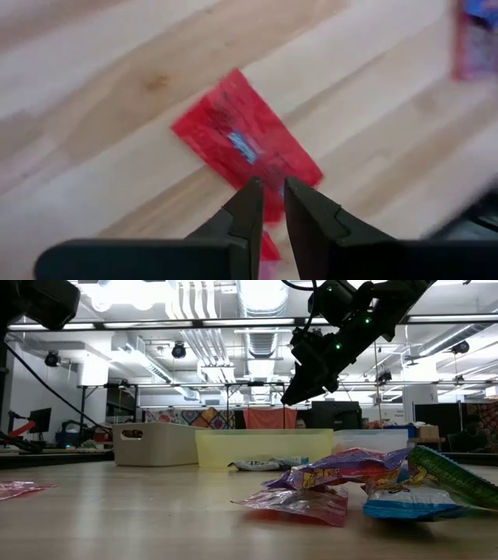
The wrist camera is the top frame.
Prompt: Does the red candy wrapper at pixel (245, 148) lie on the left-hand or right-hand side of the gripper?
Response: Left

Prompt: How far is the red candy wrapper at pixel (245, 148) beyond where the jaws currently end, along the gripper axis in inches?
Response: 3.0 inches

